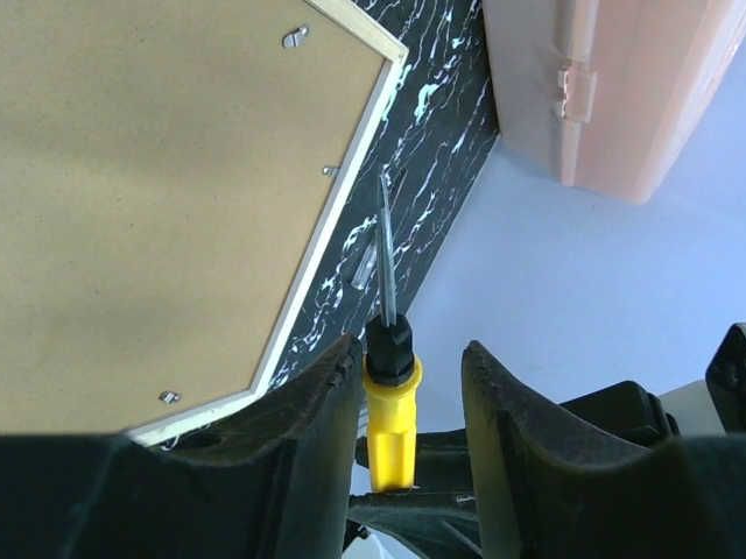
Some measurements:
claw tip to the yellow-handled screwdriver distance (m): 0.011
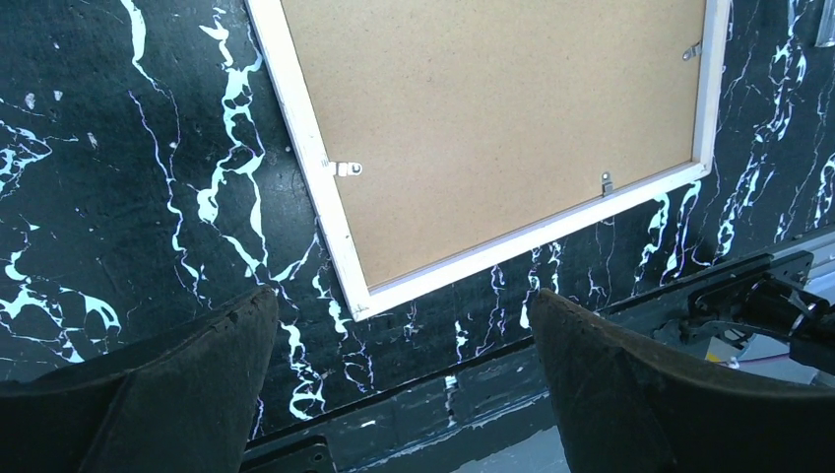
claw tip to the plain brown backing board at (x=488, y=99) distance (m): 0.180
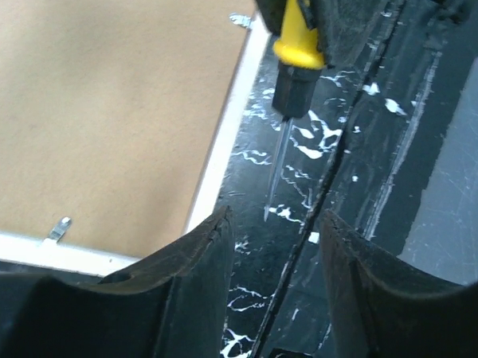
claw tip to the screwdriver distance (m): 0.073
